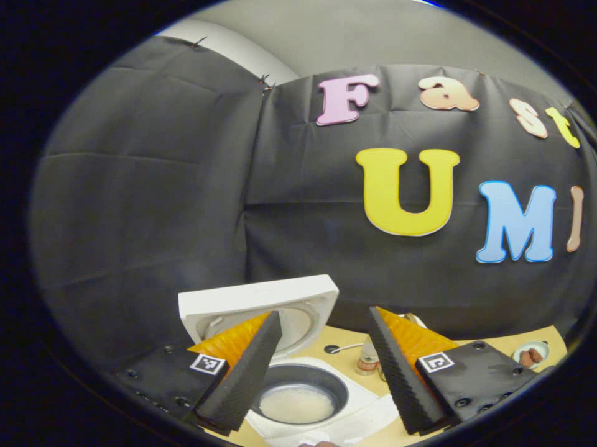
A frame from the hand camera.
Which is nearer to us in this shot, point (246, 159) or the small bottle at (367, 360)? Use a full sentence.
Of point (246, 159) and the small bottle at (367, 360), the one in front from the camera's view is the small bottle at (367, 360).
